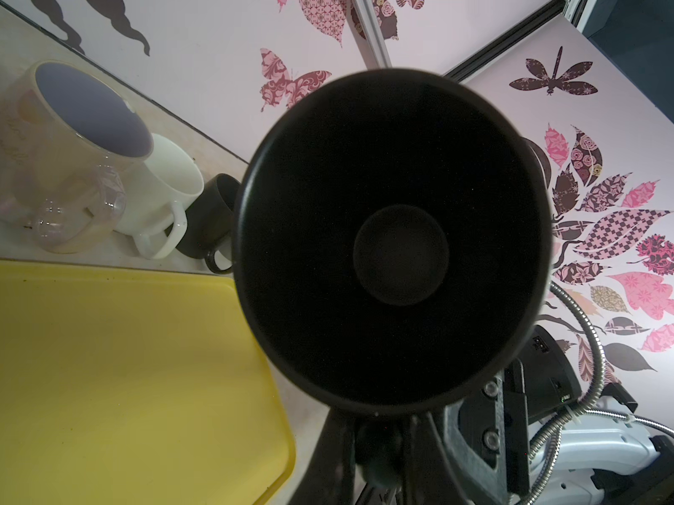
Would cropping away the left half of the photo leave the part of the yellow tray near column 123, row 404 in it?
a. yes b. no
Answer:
b.
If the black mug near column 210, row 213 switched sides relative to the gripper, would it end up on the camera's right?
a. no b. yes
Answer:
b.
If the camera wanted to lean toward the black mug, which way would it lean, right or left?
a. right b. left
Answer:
b.
